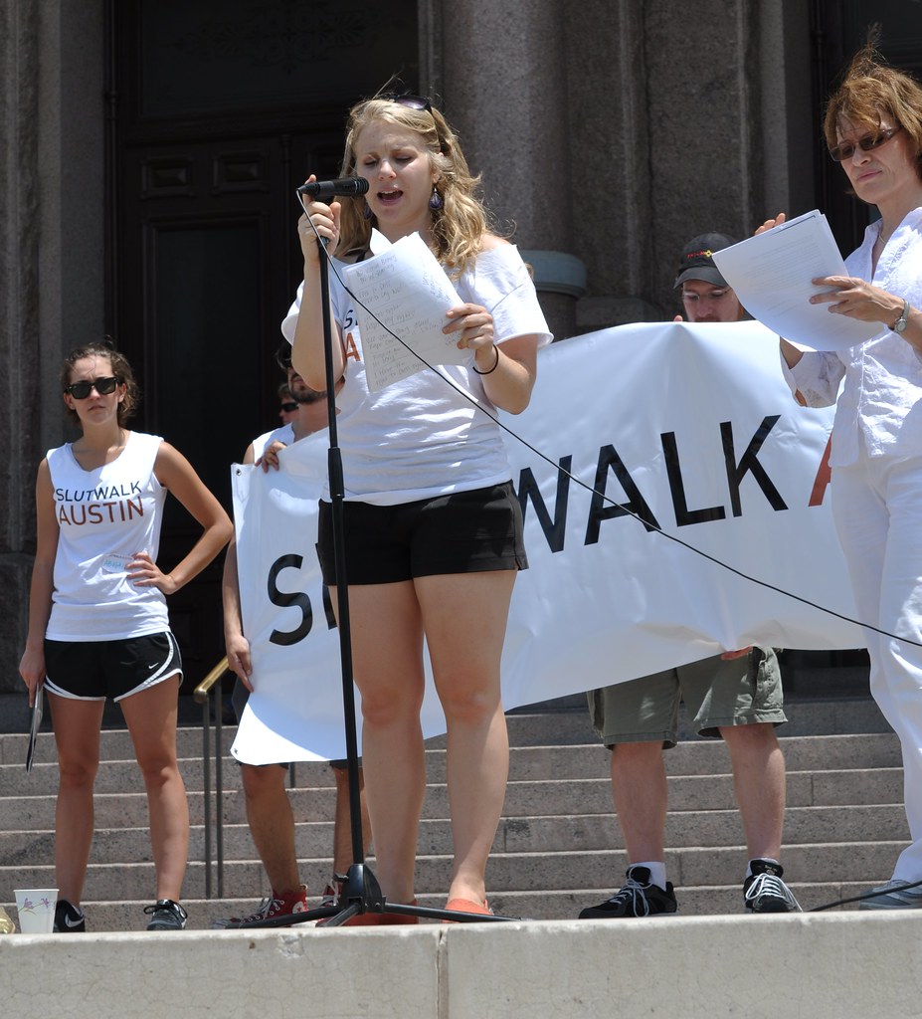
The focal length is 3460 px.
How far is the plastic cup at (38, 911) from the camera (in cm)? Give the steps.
Edge pixels: (35, 889), (35, 934)
Actual size ≈ 12.7 cm
Size in pixels = 934 − 889 = 45 px
Depth = focal length × actual size / size in pixels = 3460 × 12.7 / 45 = 976.5 cm
